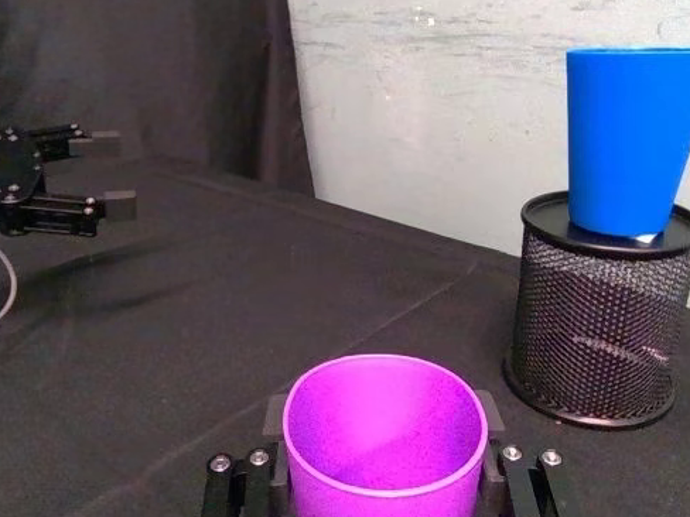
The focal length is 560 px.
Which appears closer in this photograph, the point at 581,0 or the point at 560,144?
the point at 581,0

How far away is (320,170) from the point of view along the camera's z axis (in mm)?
1059

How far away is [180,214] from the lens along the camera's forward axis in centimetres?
60.2

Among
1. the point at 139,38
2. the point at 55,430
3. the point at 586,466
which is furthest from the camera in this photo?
the point at 139,38

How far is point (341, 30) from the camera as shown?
0.903 m

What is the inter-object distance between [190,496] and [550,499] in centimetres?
17.1

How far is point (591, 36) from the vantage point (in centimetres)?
62.2

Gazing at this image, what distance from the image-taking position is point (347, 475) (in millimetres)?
174

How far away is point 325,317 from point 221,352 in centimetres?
7.7

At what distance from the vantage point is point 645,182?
24.4 cm

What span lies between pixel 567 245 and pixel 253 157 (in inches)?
31.40

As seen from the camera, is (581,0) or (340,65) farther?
(340,65)

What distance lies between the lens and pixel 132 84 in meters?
0.810

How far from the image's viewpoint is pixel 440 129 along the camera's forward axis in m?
0.820

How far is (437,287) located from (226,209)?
0.280 meters

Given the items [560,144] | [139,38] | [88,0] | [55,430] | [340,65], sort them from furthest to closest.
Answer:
[340,65], [139,38], [88,0], [560,144], [55,430]

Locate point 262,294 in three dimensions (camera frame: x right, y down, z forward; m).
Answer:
(-0.063, 0.027, 0.425)

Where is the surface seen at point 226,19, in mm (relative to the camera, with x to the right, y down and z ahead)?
(-189, -384, 869)

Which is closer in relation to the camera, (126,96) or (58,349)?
(58,349)

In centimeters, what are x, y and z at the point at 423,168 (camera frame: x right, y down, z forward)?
(12.3, -14.1, 86.9)

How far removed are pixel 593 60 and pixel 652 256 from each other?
0.288ft

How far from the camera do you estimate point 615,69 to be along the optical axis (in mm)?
226

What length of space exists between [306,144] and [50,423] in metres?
0.754
